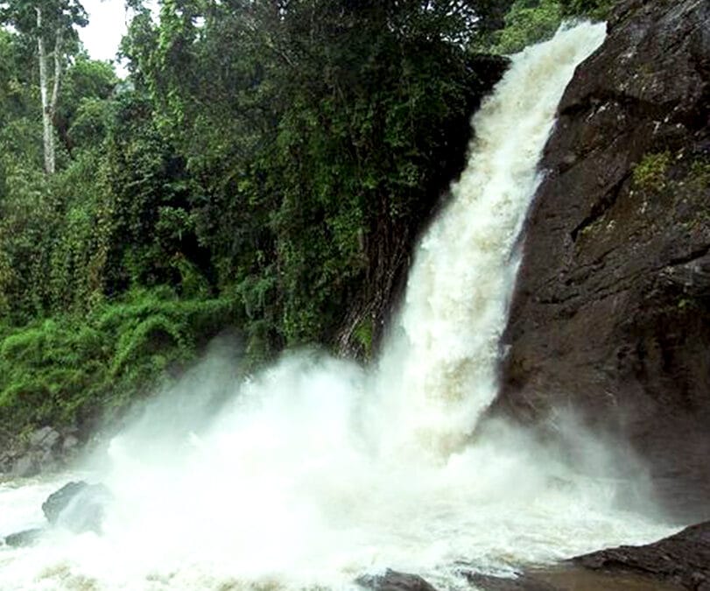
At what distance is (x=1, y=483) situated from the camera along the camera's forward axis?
1246 cm

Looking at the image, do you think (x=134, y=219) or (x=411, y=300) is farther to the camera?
(x=134, y=219)

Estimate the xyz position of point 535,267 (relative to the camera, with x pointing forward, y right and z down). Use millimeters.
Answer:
(8922, 2184, -339)

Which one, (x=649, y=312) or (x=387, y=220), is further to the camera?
(x=387, y=220)

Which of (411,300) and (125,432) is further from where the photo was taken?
(125,432)

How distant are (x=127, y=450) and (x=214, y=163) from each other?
5817mm

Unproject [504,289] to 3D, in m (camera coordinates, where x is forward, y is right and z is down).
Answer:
(9.34, 1.90, -0.08)

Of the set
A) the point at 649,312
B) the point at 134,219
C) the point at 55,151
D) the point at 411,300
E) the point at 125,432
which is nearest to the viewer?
the point at 649,312

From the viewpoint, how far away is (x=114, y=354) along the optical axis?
591 inches

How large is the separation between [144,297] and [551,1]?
12188mm

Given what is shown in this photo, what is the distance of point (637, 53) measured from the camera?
28.9 feet

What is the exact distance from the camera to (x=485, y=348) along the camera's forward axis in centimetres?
930

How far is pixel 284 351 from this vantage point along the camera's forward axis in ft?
45.4

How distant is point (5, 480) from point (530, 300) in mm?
9568

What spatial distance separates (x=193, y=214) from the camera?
1667 centimetres

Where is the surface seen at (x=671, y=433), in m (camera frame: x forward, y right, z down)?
(7.33, 3.14, 1.38)

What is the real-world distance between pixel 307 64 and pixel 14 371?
8695 mm

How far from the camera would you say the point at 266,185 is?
47.1ft

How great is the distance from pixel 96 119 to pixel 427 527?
21.6 m

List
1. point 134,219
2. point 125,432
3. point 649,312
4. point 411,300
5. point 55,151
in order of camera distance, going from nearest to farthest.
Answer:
point 649,312 → point 411,300 → point 125,432 → point 134,219 → point 55,151

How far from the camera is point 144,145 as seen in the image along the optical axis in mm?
17562

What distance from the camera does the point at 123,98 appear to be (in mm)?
20125

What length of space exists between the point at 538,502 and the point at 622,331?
6.77 feet
